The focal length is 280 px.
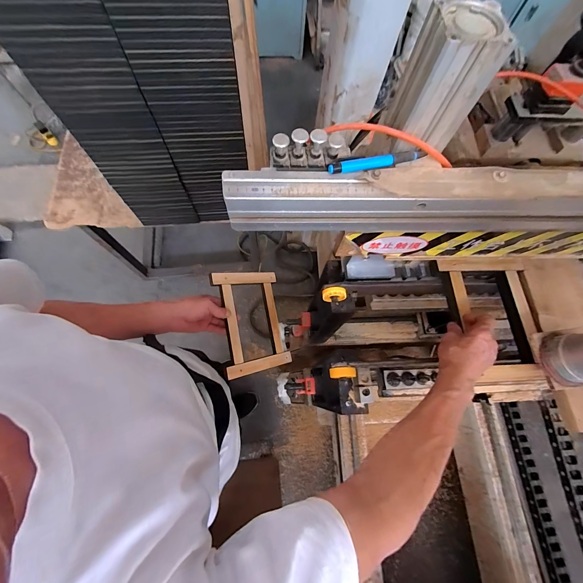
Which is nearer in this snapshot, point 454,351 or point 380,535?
point 380,535

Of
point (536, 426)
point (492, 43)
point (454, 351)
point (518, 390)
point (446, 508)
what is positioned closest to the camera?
point (492, 43)

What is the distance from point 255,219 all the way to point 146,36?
387 mm

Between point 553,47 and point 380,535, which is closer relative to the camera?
point 380,535

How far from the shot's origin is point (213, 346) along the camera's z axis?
1.500 meters

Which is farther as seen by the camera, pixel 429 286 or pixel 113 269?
pixel 113 269

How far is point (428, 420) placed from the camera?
373 millimetres

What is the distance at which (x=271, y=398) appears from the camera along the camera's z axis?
142.8cm

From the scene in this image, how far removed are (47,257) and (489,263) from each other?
2293mm

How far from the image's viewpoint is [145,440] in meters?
0.236

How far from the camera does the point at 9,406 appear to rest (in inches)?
6.53

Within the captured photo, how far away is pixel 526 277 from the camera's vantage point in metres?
0.576

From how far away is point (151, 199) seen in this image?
2.684ft

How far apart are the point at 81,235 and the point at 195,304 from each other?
5.733 ft

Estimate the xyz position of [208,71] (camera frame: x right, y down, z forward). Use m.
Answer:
(-0.155, -0.408, 0.514)

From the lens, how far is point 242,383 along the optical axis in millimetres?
1451

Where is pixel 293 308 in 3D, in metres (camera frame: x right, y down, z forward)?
(0.014, 0.098, 1.614)

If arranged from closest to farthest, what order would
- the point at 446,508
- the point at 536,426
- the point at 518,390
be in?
1. the point at 518,390
2. the point at 446,508
3. the point at 536,426

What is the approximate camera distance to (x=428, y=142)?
12.95 inches

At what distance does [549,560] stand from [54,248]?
3.051 metres

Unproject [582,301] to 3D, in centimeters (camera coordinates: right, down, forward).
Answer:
(59.3, 2.1, 56.4)

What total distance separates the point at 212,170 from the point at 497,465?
1546 millimetres

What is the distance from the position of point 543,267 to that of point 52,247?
7.811 feet
